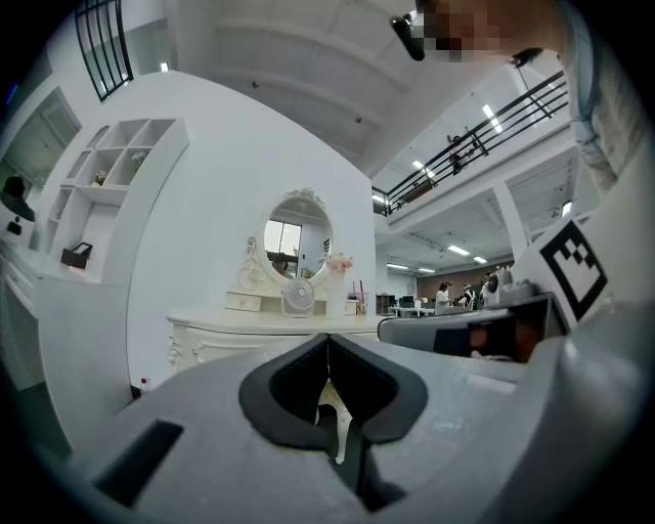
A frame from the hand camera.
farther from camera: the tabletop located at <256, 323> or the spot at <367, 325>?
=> the spot at <367, 325>
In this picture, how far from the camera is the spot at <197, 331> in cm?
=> about 34.9 cm
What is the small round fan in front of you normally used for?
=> It is used to blow air and keep people cool.
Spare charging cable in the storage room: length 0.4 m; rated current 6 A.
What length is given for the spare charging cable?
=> 0.4 m
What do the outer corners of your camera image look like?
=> Dark, with heavy vignetting.
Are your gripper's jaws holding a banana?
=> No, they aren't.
